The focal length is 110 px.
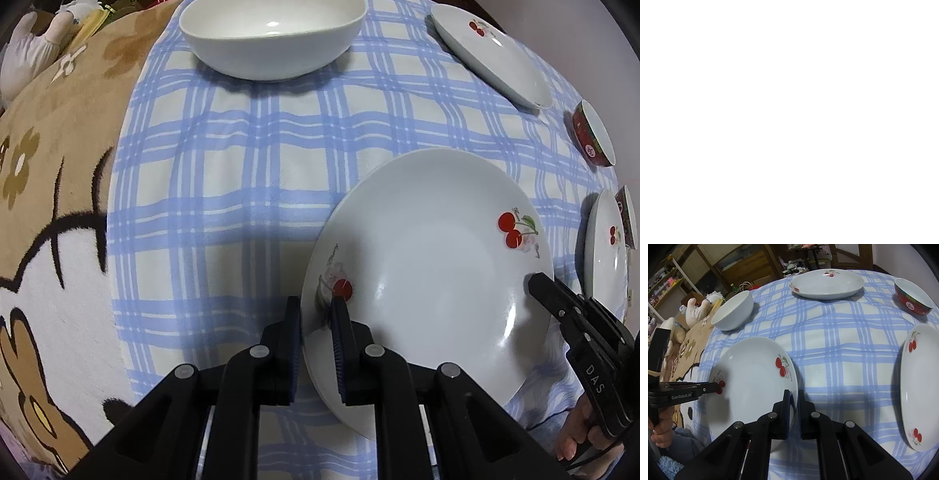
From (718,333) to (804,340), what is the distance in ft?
0.882

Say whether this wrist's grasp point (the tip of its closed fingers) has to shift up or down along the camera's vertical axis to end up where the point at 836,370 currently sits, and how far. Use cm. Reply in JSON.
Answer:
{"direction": "up", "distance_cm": 2.9}

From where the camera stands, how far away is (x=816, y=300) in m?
0.188

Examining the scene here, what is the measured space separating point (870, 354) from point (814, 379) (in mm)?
83

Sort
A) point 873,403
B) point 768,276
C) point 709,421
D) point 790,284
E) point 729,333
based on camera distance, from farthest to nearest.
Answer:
point 768,276, point 729,333, point 790,284, point 709,421, point 873,403

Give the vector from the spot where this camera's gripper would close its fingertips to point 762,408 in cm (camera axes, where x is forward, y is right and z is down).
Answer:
(1.5, -4.4, 2.5)

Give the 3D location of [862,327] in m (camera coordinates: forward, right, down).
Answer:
(0.136, 0.101, -0.054)

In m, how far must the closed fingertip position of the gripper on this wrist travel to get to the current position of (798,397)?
0.020

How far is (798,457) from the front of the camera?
10.0 cm

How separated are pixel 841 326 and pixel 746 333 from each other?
18.6cm

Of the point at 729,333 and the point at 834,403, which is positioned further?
the point at 729,333

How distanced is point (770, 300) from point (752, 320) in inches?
2.85

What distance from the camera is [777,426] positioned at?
0.233ft

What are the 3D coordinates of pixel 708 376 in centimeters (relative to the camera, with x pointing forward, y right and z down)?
(20.6, -19.8, 2.8)

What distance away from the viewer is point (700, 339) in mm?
347

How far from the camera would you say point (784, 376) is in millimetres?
141

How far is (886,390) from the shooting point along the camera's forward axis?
0.099 m

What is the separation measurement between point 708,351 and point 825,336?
303mm

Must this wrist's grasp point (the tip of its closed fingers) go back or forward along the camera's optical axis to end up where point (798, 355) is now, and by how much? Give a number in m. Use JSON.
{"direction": "forward", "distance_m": 0.026}

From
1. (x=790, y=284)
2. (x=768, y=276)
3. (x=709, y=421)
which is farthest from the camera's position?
(x=768, y=276)

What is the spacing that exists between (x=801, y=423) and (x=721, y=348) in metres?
0.251

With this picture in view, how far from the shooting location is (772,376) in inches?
6.11

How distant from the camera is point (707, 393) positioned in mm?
165

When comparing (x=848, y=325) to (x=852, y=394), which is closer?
(x=852, y=394)

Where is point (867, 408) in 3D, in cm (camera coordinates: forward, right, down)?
(10.0, 8.6, 5.1)

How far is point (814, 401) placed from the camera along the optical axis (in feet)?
0.413

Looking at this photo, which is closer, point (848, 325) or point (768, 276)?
point (848, 325)
